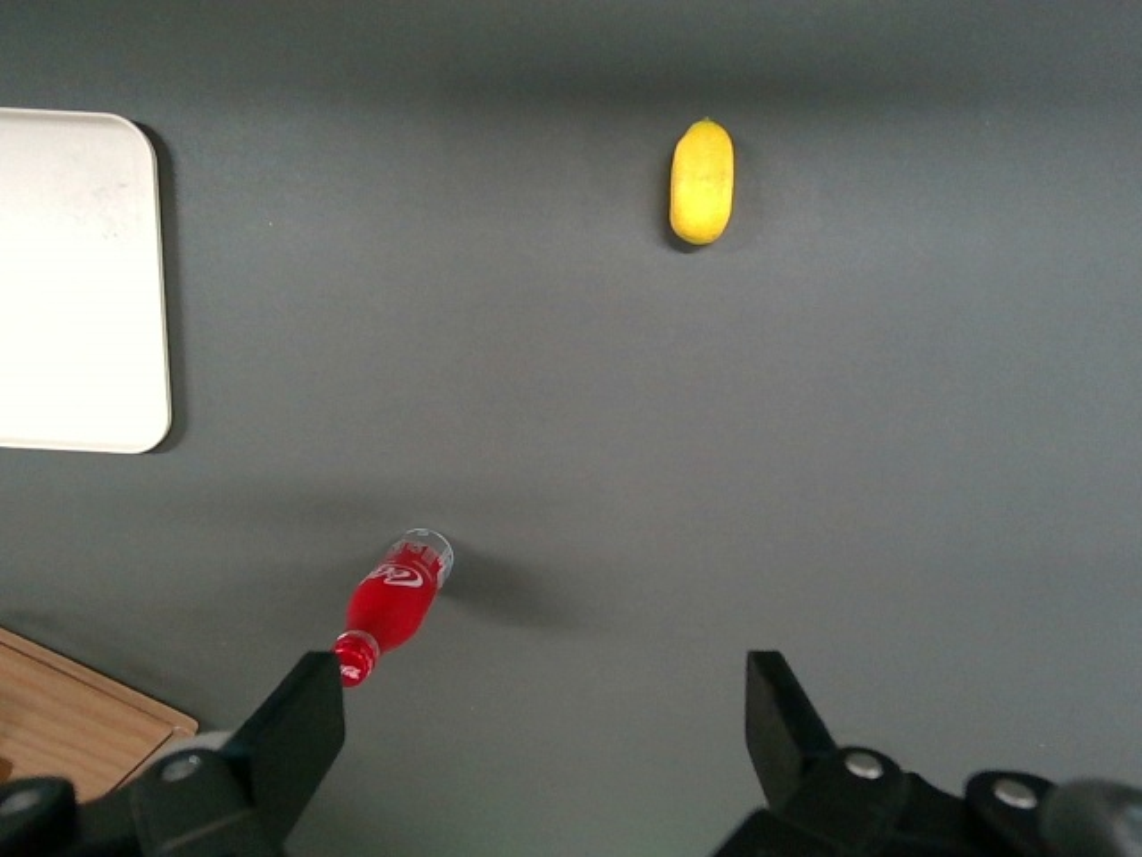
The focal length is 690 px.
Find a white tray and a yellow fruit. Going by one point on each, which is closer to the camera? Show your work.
White tray: pixel (70, 279), depth ~ 55.9 cm
Yellow fruit: pixel (702, 181), depth ~ 49.8 cm
Compare the depths: 49.8 < 55.9
Closer: yellow fruit
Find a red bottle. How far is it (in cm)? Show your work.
Position in the image: (397, 597)
Edges: (360, 581), (416, 631)
Apparent size = sqrt((416 - 360)**2 + (631 - 581)**2) = 75 px
Real size ~ 5.4 cm
Depth = focal length * real size / apparent size = 690 * 5.4 / 75 = 49.7 cm
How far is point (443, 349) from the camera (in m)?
0.570
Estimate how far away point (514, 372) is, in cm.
57.3
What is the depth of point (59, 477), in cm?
59.0
